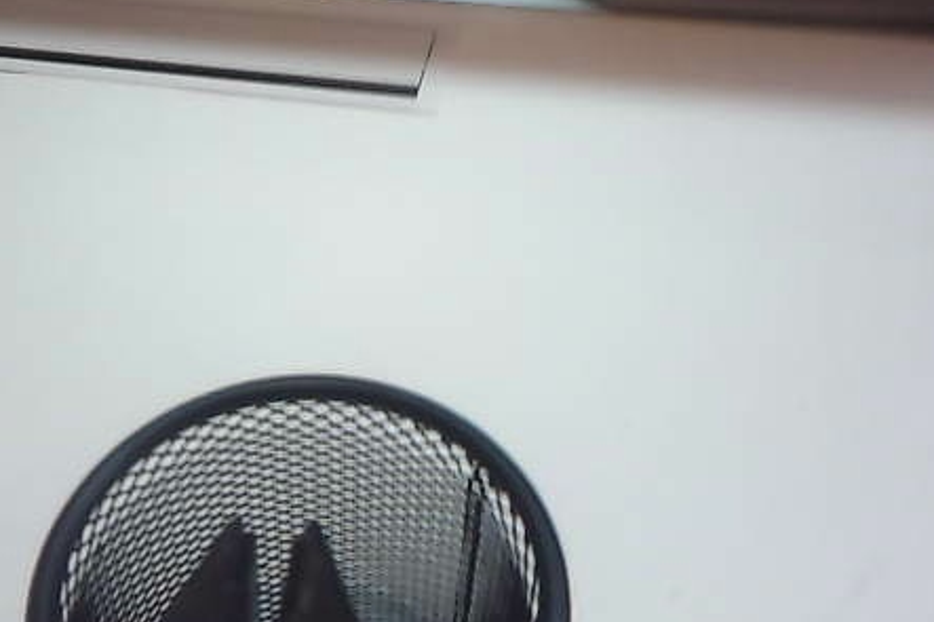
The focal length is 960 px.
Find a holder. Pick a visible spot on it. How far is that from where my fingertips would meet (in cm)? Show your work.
Where the fingertips would meet: pixel (276, 562), depth ~ 9.6 cm
Holder: pixel (513, 532), depth ~ 16.3 cm
Ahead = object depth - fingertip depth = 16.3 - 9.6 = 6.7 cm
Right of the fingertips ~ 3.4 cm
Down from the fingertips ~ 2.1 cm
Straight-line distance = sqrt(ahead**2 + right**2 + down**2) = sqrt(6.7**2 + 3.4**2 + 2.1**2) = 7.8 cm
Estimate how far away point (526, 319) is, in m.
0.349
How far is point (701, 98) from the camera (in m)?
0.489
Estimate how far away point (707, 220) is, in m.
0.400
